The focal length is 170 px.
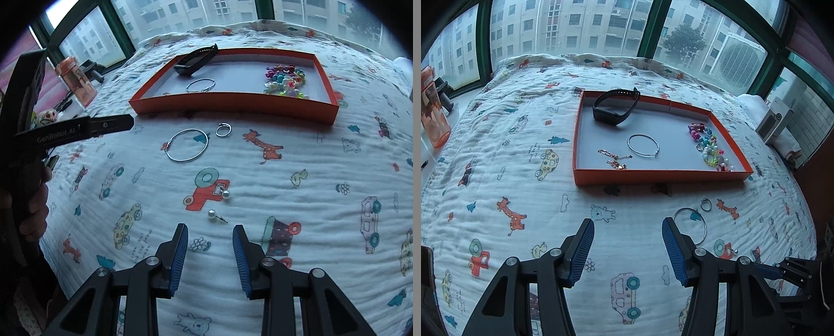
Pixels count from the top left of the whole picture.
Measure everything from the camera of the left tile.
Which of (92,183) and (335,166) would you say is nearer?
(335,166)

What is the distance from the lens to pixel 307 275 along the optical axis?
6.2 cm

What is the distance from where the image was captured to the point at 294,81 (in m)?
0.20

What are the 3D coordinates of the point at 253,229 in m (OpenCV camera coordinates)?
(0.037, 0.047, 0.123)

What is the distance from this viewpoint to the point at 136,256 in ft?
0.43

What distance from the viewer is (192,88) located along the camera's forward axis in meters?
0.27

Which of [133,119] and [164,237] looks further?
[133,119]

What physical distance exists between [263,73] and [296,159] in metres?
0.19

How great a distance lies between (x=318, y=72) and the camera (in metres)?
0.21

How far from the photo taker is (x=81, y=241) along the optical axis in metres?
0.15

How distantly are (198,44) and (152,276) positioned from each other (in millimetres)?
558

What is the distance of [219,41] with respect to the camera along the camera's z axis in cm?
41.3

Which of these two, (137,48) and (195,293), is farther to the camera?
(137,48)

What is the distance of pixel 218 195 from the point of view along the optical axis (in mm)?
148

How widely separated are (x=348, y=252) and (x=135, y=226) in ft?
0.63

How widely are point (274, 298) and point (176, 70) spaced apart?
0.37 m

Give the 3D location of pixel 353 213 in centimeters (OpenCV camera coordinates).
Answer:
(12.7, 3.6, 10.3)
